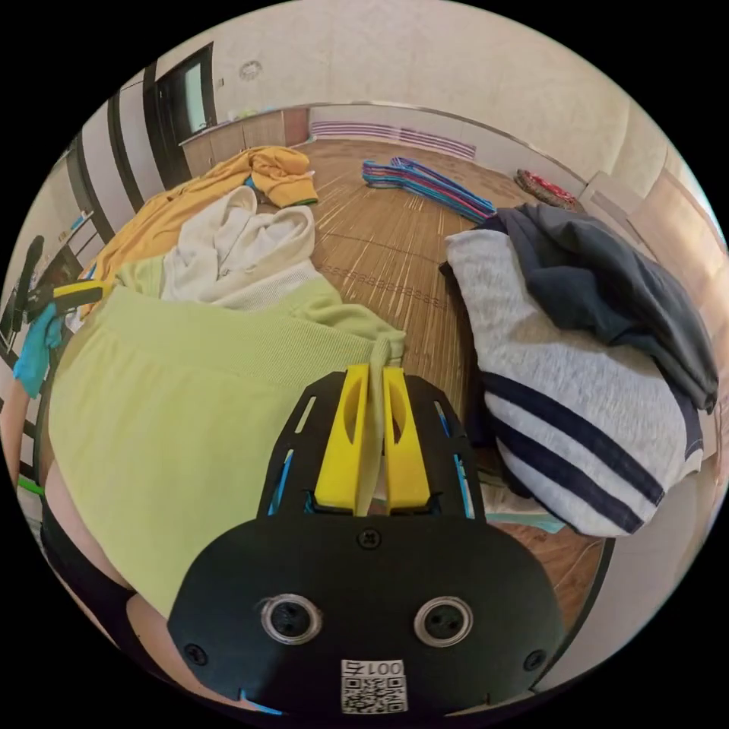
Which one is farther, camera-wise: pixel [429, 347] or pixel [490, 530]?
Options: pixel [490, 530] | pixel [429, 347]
pixel [429, 347]
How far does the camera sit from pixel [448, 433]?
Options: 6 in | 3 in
3 in
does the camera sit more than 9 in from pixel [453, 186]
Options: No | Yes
Yes
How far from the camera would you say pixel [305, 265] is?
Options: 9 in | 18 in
9 in
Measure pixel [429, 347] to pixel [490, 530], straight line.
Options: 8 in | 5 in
8 in
